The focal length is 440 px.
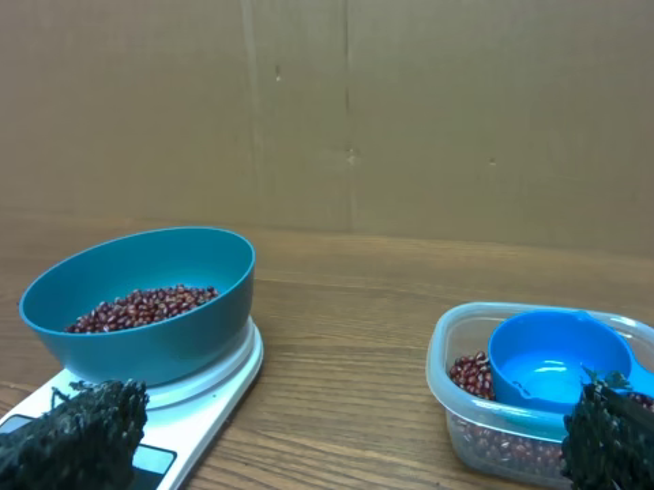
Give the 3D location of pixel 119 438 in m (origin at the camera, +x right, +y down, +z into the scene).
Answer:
(-0.040, 0.038, 0.089)

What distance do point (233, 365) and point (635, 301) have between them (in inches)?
16.29

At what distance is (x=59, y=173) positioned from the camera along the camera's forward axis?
2.609 ft

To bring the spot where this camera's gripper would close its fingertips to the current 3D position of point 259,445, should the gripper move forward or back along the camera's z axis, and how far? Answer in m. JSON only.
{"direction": "forward", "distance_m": 0.225}

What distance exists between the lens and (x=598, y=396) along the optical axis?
8.2 cm

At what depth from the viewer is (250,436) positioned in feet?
1.08

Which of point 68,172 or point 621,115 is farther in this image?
point 68,172

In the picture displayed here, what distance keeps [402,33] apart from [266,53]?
185 mm

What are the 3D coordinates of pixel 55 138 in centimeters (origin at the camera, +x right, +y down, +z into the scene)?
(-45.1, -17.9, 76.9)

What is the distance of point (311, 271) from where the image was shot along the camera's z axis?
1.820 feet

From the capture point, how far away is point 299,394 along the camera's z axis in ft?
1.20

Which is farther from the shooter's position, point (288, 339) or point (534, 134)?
point (534, 134)

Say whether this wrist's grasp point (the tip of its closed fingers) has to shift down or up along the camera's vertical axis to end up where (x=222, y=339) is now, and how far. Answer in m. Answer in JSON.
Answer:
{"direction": "down", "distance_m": 0.035}

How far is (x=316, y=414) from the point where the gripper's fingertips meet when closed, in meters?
0.27

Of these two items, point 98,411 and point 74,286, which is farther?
point 74,286

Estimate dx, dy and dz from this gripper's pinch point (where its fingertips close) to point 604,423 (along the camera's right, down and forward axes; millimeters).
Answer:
(46, 0, -15)

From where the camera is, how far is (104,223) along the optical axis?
0.76 meters

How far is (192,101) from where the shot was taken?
0.66 metres

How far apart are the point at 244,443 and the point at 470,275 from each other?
0.32m

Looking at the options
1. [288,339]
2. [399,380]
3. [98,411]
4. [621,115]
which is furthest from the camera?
[621,115]

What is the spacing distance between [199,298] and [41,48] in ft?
1.86

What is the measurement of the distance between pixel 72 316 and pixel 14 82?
22.72 inches

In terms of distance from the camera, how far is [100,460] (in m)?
0.09

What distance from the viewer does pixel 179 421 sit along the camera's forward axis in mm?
318

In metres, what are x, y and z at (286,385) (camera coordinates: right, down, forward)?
(-0.033, 0.118, 0.374)

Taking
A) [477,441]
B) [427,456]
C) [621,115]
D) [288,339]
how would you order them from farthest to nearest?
[621,115] > [288,339] > [427,456] > [477,441]

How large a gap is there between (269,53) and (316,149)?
0.459 feet
